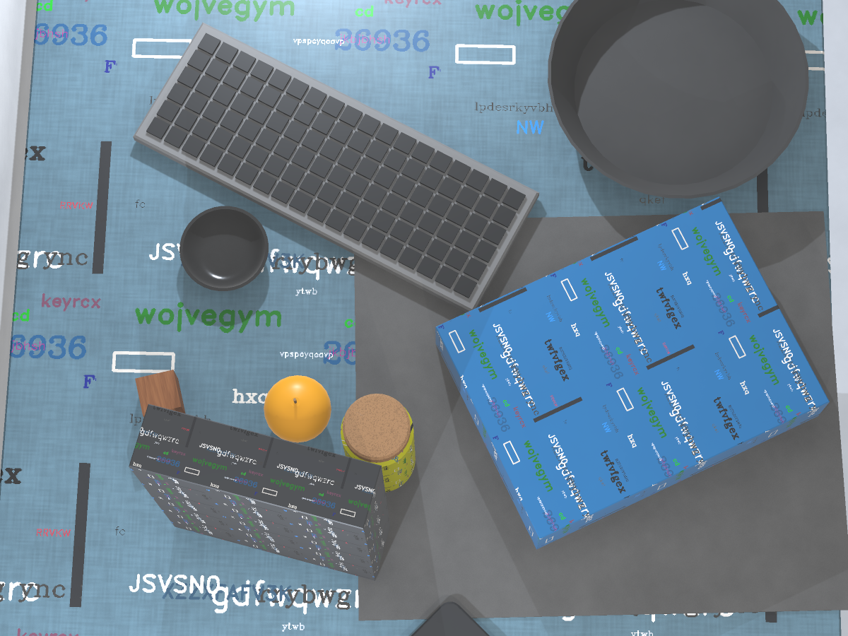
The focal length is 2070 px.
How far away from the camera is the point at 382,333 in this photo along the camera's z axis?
1885 mm

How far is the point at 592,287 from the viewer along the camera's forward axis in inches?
72.15

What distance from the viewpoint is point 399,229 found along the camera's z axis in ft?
6.21

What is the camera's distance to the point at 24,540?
184.0cm

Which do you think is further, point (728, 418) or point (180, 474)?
point (728, 418)

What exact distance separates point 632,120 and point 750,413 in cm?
31.2

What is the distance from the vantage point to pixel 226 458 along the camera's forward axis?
1.57 metres

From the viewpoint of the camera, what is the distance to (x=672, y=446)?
5.888 feet

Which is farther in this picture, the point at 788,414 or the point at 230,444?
the point at 788,414

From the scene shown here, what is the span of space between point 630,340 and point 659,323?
1.20 inches

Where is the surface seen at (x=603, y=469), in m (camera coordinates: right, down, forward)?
(0.155, 0.131, 1.790)

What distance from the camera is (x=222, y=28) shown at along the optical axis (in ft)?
6.45

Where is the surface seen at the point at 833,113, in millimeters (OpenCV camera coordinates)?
(549, -274, 2777)

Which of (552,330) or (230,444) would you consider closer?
(230,444)

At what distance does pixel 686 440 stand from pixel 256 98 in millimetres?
512

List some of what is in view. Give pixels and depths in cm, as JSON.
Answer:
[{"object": "bowl", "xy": [224, 248], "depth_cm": 190.5}, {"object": "box", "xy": [263, 491], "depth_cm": 156.3}]

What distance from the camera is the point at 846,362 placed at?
268.8cm

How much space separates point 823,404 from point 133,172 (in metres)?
0.67
